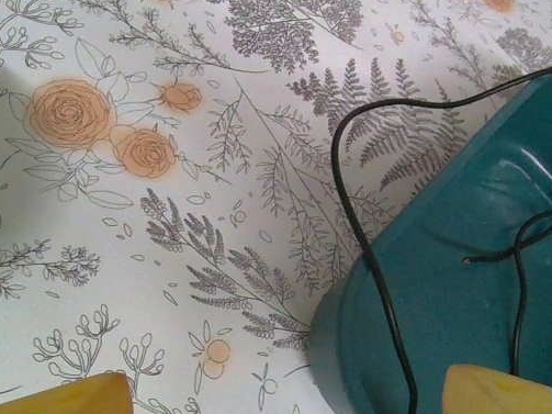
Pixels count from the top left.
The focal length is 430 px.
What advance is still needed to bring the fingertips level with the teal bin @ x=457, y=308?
12.9 centimetres
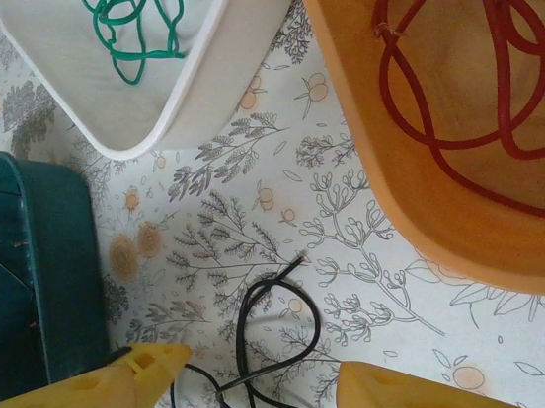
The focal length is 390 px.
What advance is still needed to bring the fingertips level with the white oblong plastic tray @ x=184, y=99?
13.1 centimetres
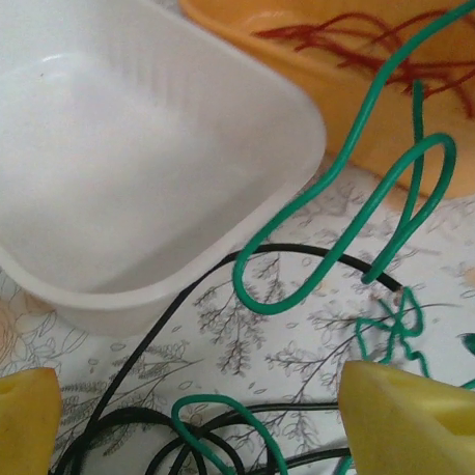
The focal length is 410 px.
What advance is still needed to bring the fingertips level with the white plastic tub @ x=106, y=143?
19.6 centimetres
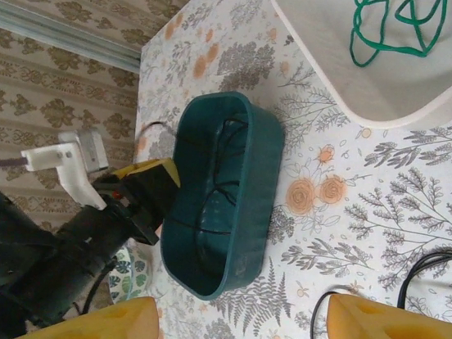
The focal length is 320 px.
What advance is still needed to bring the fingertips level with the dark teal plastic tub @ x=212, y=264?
30.2 centimetres
